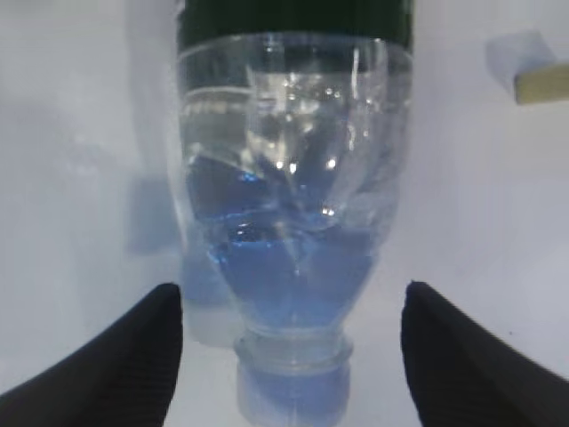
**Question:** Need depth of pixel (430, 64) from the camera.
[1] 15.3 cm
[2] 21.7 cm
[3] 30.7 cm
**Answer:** [1]

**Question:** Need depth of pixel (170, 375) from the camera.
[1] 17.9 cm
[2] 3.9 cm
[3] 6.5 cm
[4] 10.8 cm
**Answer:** [4]

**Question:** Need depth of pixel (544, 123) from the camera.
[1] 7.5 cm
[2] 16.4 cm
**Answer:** [2]

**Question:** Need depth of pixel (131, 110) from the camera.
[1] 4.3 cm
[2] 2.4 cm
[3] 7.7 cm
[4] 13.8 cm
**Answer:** [4]

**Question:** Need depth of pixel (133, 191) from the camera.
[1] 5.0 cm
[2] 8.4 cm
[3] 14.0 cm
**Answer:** [3]

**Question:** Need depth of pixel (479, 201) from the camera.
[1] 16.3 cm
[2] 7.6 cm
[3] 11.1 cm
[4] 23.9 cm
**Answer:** [1]

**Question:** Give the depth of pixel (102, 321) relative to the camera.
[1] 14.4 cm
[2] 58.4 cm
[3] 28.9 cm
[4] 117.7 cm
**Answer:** [1]

